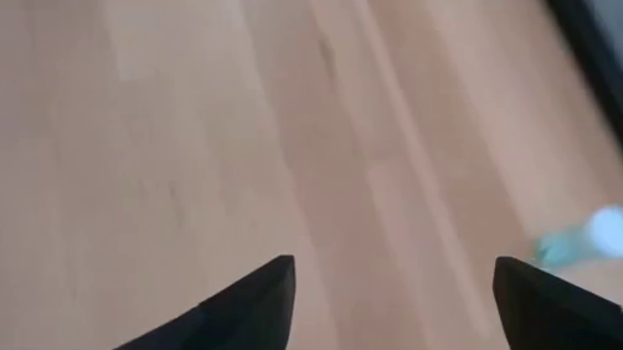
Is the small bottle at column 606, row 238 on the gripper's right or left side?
right

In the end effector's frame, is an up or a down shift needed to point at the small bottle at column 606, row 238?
down

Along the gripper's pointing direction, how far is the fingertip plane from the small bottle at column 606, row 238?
0.098 m

